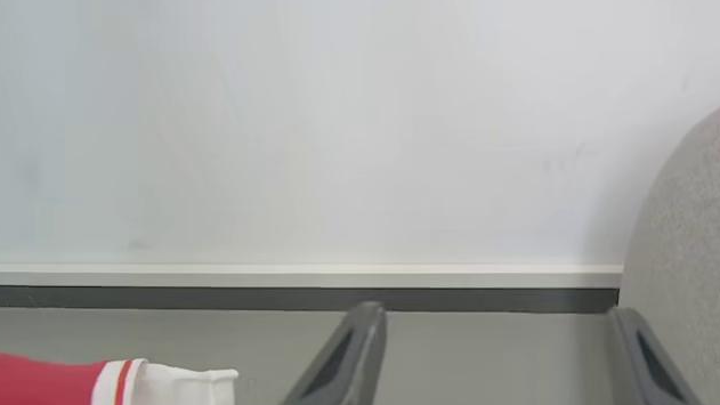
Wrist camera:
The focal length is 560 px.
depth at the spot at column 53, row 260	30 inches
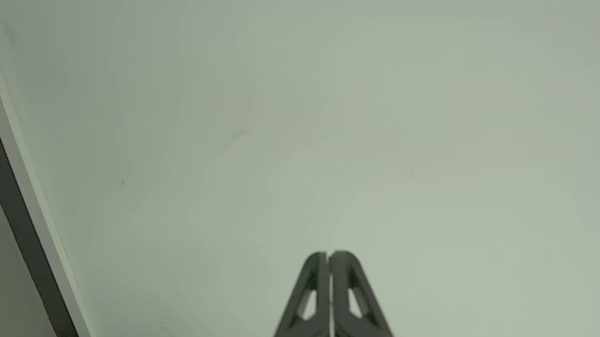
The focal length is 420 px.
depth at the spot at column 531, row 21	20 inches
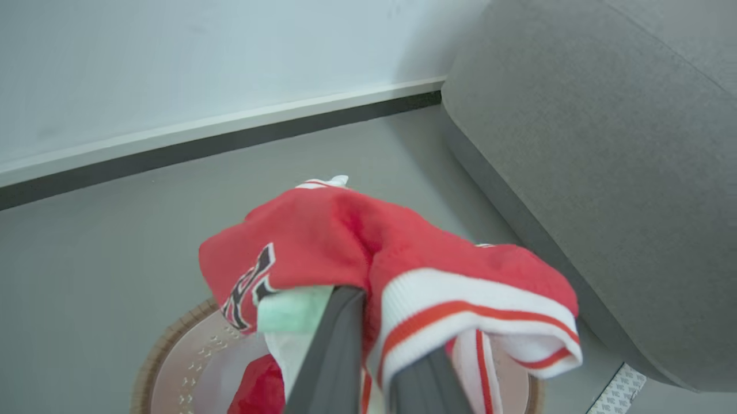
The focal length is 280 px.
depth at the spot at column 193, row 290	14 inches
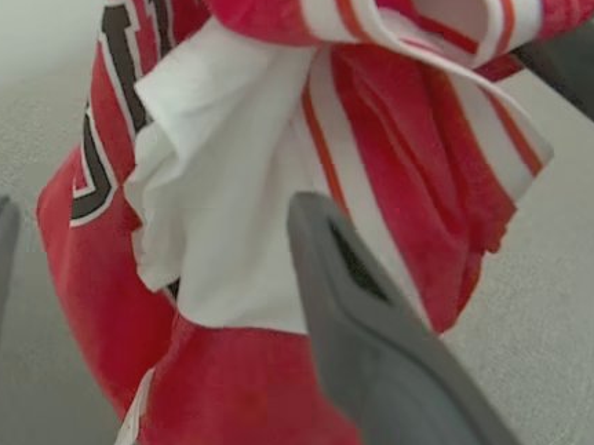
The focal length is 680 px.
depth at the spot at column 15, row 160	20 inches
